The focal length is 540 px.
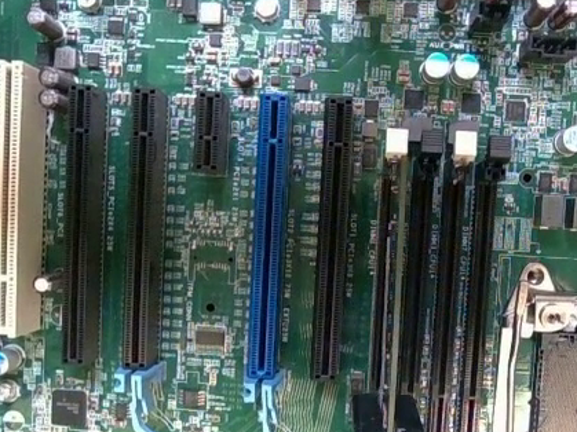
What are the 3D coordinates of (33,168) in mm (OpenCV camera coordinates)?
(-81, -15, 184)

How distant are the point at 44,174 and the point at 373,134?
0.110m

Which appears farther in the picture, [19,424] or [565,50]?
[19,424]

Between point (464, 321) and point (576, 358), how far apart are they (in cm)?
3.9

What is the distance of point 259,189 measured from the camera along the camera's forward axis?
17.5 cm

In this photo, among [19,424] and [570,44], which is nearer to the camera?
[570,44]

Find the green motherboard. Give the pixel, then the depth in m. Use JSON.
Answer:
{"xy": [205, 292], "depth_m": 0.185}

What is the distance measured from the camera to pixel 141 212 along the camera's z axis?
180 millimetres

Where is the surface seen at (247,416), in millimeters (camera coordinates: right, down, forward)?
(-14, 68, 182)

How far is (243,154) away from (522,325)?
0.356 ft

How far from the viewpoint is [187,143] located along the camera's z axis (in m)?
0.186

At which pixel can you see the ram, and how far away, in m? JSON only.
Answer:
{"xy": [395, 281], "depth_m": 0.174}

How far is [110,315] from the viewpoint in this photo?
18.7 centimetres

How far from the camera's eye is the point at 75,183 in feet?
0.595

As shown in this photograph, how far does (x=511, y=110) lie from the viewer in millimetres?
174

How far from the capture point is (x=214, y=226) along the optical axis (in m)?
0.185

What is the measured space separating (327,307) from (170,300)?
0.175ft

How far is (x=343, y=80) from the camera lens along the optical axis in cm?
18.1
